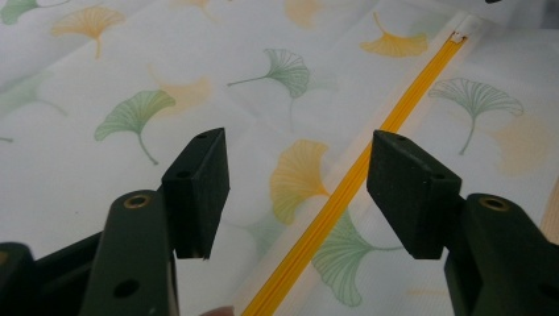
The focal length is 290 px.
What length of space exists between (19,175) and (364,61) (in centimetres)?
24.4

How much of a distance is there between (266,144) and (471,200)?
0.123 m

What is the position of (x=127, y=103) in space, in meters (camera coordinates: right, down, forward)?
(-0.107, -0.039, 0.201)

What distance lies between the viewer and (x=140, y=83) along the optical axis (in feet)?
0.686

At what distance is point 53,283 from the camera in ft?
0.199

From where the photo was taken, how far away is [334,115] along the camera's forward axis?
0.622ft

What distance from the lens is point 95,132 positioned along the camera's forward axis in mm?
190

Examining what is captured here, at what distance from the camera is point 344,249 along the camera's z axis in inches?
5.78

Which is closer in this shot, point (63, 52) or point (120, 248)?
point (120, 248)

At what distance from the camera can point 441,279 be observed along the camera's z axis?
0.141m

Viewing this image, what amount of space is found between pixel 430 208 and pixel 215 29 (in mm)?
222

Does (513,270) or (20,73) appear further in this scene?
(20,73)

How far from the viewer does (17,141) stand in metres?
0.189

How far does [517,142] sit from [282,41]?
17.8 cm

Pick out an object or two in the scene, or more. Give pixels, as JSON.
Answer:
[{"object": "zipper", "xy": [364, 158]}]

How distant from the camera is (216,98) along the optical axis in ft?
0.658

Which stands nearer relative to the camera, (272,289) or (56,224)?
(272,289)

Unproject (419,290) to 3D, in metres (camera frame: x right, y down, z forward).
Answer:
(0.068, 0.064, 0.138)
